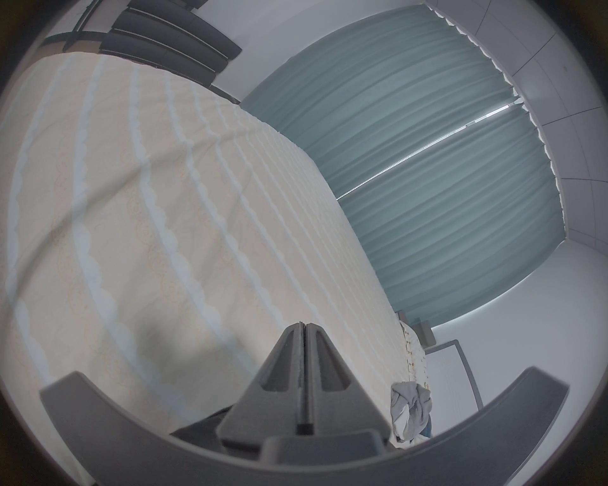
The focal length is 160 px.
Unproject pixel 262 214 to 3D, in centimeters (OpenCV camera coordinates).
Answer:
(-7.5, -5.3, 29.3)

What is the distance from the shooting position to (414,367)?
0.794 m

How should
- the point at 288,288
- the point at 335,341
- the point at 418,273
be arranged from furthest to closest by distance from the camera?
the point at 418,273
the point at 335,341
the point at 288,288

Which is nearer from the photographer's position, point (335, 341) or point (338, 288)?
point (335, 341)

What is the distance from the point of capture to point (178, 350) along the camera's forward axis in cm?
10.1

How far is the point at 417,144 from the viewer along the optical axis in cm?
109.4

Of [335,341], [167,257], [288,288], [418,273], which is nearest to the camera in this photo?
[167,257]

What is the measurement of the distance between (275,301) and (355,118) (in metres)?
1.666

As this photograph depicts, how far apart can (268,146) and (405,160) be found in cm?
127.1

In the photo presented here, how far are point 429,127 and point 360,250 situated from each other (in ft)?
4.134

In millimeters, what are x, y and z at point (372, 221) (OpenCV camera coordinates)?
(627, -197, 1421)

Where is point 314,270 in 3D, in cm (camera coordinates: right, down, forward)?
(2.5, 6.1, 36.4)

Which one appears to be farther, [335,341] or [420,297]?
[420,297]

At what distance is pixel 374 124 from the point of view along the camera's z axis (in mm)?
1190

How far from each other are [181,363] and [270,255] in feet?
0.622

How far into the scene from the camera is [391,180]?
126.9 centimetres

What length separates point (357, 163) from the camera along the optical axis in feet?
4.409

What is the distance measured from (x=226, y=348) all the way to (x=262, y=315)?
63 mm

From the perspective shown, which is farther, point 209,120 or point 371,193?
point 371,193

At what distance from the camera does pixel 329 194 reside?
96.9 centimetres

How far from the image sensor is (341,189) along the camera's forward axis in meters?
1.458

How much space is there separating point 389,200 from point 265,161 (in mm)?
1259

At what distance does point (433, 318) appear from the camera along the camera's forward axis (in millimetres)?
1423
